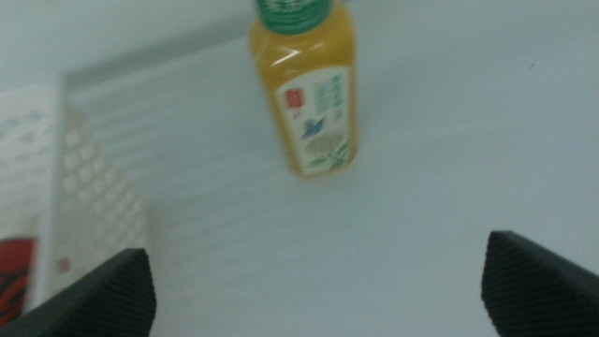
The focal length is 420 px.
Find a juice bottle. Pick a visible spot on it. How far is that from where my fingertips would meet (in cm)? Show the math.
Where the fingertips would meet: pixel (317, 272), depth ≈ 11.9 cm
Juice bottle: pixel (309, 94), depth ≈ 24.9 cm
Forward = object depth - fingertip depth = 24.9 - 11.9 = 13.0 cm
Right of the fingertips ≈ -0.1 cm
Down from the fingertips ≈ -7.4 cm
Straight-line distance = √(forward² + right² + down²) = √(13.0² + (-0.1)² + (-7.4)²) = 15.0 cm
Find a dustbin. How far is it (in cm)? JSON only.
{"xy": [89, 196], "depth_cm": 24.7}
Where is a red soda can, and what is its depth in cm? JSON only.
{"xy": [17, 280], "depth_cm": 25.4}
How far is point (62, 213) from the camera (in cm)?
21.4
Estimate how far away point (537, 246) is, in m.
0.104
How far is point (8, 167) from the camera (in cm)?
31.3
